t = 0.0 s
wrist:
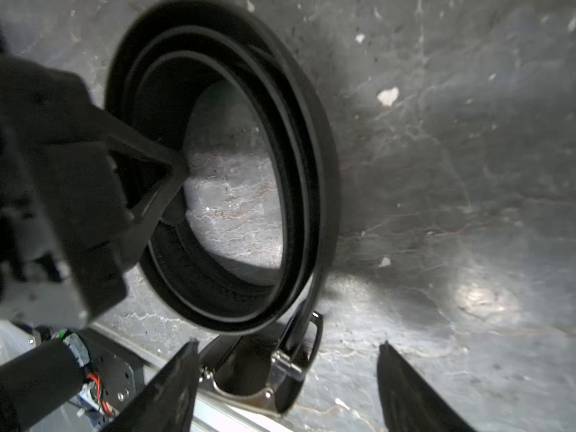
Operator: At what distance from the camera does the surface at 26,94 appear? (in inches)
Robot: 3.1 in
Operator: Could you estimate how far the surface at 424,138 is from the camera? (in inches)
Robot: 4.1 in
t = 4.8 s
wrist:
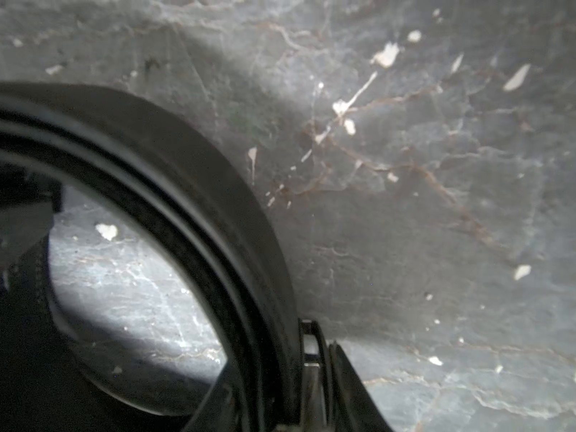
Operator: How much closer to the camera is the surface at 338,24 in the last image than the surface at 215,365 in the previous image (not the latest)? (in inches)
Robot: 2.4 in
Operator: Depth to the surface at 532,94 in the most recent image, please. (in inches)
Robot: 2.7 in
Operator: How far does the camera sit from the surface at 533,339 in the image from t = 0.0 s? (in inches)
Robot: 3.9 in
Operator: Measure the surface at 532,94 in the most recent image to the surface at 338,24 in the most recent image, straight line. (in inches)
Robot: 2.3 in
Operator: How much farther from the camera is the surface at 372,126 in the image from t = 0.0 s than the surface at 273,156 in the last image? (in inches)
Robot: 1.2 in
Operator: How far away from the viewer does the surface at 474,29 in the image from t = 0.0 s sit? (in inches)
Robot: 3.6 in
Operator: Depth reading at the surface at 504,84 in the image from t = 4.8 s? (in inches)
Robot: 2.7 in
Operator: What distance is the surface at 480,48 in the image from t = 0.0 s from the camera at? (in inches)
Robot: 3.6 in
